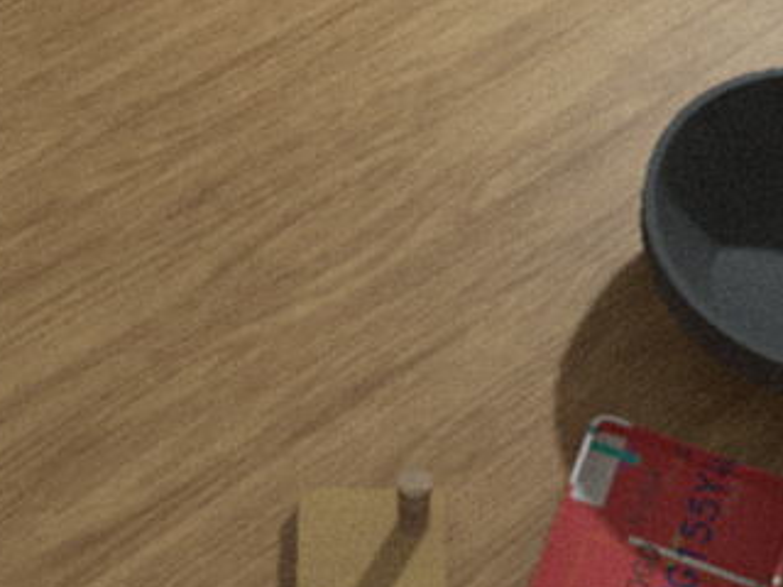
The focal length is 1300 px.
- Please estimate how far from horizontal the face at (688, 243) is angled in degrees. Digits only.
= 41
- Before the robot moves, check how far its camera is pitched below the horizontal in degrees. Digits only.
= 58
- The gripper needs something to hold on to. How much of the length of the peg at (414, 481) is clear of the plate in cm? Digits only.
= 4
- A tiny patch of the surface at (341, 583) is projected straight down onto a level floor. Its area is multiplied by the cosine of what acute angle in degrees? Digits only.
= 0
